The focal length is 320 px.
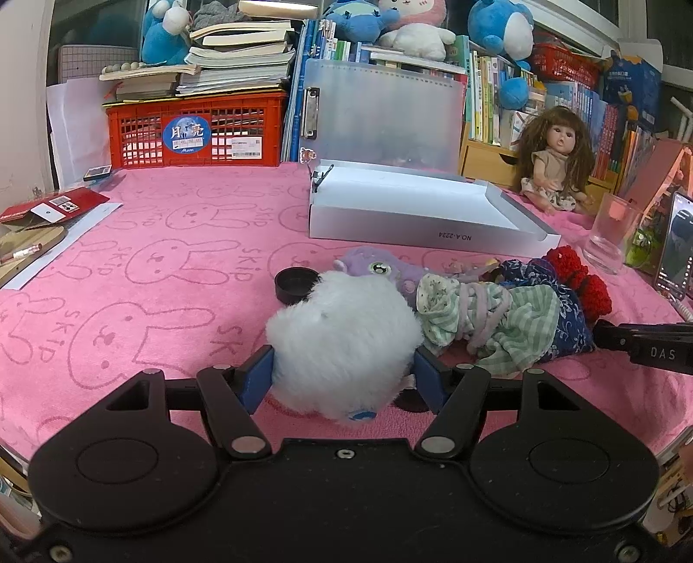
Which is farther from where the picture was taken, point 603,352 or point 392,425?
point 603,352

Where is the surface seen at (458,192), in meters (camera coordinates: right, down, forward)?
(0.192, -0.136, 0.516)

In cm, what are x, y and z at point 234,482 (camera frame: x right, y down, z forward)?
(-2.0, 3.9, 4.8)

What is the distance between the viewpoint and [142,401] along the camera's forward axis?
76mm

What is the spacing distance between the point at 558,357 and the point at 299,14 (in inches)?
26.13

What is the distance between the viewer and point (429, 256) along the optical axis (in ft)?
1.025

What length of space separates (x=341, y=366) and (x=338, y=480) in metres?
0.079

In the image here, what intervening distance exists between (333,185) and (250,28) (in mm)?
339

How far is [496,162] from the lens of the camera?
2.041 feet

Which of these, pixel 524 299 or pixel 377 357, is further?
pixel 524 299

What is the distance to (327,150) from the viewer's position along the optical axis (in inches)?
22.47

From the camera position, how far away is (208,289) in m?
0.231

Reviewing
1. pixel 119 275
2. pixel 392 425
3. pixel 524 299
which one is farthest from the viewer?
pixel 119 275

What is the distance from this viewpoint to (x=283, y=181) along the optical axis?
1.605ft

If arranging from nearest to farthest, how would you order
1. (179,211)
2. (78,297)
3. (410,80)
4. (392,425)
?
(392,425) → (78,297) → (179,211) → (410,80)

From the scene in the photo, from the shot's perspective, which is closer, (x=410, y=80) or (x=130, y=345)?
(x=130, y=345)

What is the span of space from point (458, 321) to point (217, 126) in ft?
1.835

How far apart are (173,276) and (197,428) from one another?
5.79 inches

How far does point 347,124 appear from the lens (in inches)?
22.18

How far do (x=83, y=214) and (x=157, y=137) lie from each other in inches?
11.03

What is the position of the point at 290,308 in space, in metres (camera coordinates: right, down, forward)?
(-0.027, 0.017, 0.156)

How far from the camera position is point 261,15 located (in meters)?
0.459

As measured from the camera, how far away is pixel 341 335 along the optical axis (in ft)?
0.447
